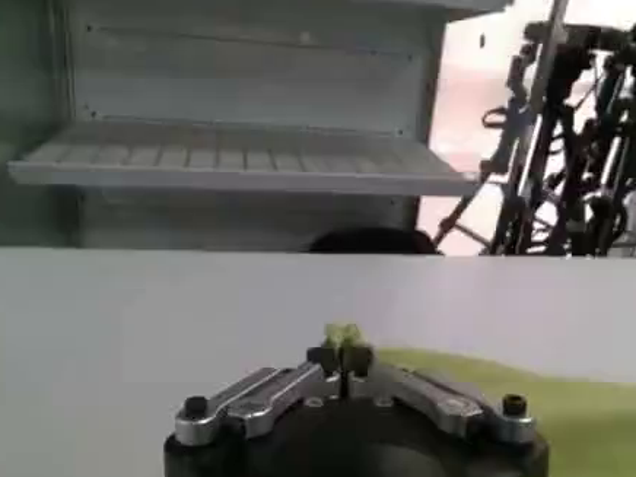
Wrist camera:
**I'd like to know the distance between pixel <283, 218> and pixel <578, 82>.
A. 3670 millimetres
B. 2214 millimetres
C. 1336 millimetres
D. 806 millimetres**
D

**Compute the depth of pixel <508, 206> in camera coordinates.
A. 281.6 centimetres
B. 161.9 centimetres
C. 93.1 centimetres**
C

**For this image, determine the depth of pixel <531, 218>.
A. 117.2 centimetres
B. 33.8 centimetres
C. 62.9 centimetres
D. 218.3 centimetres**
A

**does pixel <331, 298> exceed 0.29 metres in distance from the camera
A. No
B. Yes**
B

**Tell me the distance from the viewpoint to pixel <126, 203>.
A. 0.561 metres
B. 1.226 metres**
B

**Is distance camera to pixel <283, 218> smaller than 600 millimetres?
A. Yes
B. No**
B

